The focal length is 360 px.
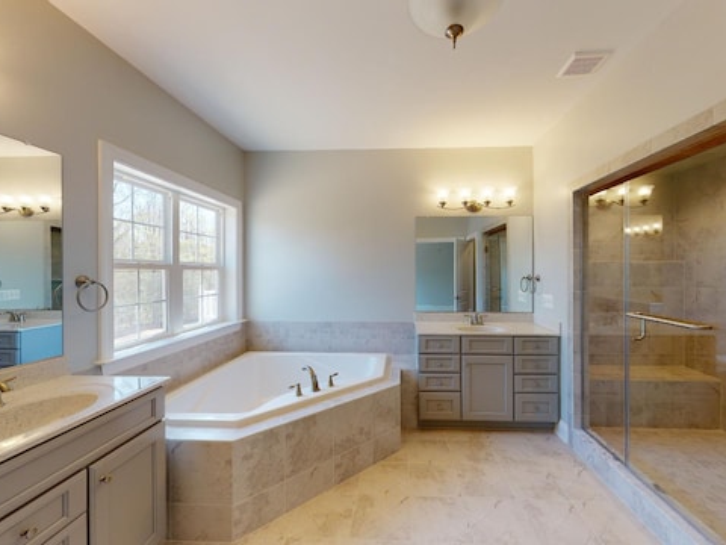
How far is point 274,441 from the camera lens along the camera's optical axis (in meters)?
2.02

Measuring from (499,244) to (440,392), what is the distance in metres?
1.53

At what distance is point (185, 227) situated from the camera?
3122 millimetres

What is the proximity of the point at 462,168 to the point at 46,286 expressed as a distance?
3.15m

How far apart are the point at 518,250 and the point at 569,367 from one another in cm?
119

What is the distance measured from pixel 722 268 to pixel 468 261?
1.84m

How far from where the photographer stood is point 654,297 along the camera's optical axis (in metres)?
2.60

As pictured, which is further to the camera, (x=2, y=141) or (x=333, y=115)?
(x=333, y=115)

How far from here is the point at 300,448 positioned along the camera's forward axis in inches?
83.7

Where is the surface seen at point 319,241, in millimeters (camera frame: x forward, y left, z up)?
(3629, 405, 304)

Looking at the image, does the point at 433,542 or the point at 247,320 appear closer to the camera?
the point at 433,542

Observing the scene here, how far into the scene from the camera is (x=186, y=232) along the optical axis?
3139 mm

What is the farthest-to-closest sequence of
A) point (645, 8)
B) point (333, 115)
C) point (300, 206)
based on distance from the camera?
point (300, 206) → point (333, 115) → point (645, 8)

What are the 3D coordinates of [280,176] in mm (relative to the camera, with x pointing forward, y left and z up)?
(3670, 794, 948)

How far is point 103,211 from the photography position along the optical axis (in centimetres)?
205

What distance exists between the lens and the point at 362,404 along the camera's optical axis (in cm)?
245

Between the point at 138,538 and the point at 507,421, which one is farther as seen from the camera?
the point at 507,421

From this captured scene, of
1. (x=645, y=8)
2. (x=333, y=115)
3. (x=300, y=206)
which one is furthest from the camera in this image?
(x=300, y=206)

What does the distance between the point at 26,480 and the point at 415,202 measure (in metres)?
3.11

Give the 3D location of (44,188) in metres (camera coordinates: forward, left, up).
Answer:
(1.79, 1.45, 0.39)

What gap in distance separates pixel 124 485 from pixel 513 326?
293 cm

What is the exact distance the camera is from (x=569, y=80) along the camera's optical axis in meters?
2.23

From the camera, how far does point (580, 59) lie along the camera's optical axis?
1.99 meters
